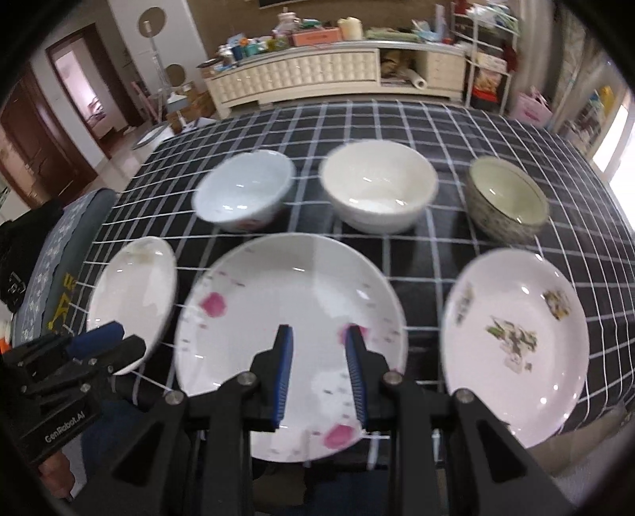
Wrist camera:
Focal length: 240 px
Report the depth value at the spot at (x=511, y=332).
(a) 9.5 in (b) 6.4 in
b
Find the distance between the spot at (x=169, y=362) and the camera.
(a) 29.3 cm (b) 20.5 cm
b
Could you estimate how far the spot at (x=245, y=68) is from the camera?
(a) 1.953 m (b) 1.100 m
b
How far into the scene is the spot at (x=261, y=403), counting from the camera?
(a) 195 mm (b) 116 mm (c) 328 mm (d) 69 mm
d
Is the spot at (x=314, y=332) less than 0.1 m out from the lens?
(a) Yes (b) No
b
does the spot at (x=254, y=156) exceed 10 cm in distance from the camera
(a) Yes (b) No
a
